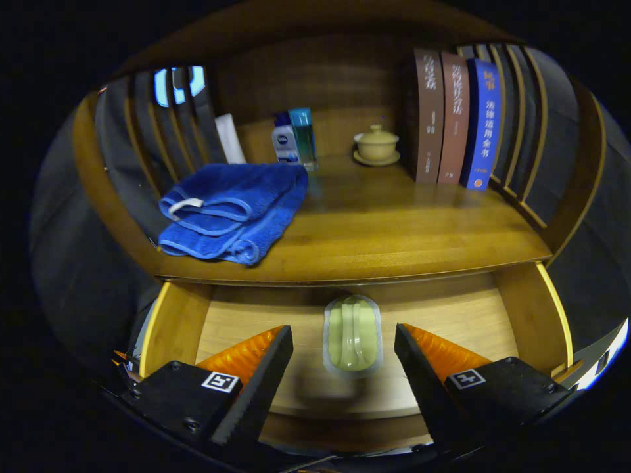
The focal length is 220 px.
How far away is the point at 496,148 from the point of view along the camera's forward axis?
0.219 m

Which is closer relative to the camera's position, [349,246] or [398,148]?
[349,246]

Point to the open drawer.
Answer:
(529, 309)

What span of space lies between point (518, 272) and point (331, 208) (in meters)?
0.279

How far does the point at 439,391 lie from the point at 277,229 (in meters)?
0.223

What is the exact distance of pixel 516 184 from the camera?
204 millimetres

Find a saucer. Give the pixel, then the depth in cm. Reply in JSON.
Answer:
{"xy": [378, 163], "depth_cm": 35.0}

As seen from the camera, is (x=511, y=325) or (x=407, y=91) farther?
(x=407, y=91)

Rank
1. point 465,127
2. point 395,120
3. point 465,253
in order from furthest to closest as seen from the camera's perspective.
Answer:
point 395,120 > point 465,127 > point 465,253

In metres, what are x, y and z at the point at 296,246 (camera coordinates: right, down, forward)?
(-0.021, 0.012, 0.234)

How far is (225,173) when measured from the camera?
287 mm

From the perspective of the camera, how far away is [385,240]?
217 mm

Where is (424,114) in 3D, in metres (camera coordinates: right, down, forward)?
(0.139, -0.193, 0.218)

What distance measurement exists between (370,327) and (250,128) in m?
0.489

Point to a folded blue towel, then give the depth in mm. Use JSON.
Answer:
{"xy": [234, 210], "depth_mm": 227}

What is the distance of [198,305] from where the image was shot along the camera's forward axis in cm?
29.5

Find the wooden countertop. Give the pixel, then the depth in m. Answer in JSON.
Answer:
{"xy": [390, 230], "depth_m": 0.228}

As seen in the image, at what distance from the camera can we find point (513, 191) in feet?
0.713

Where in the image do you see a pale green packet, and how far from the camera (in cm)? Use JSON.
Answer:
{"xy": [352, 335], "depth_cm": 21.7}

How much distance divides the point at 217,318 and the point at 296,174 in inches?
11.10

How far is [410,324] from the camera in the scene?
240mm

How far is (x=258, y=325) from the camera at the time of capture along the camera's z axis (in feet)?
0.929
